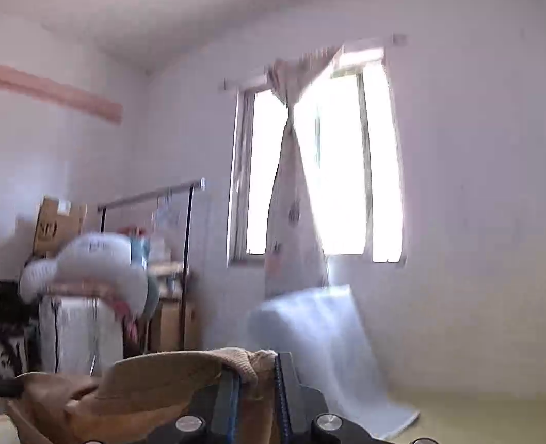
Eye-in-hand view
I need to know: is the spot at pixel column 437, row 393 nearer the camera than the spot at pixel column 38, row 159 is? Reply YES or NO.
YES.
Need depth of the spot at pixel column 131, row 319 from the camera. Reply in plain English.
The depth is 1.3 metres.
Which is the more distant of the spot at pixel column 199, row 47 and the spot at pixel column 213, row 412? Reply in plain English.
That's the spot at pixel column 199, row 47.
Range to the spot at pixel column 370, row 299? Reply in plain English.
I'd estimate 1.3 metres.
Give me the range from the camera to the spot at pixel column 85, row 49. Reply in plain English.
Roughly 2.1 metres from the viewpoint.
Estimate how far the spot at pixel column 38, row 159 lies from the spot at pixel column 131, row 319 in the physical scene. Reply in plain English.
About 1.4 metres.
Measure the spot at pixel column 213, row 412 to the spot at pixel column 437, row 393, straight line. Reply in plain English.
Best guess: 1.3 metres.
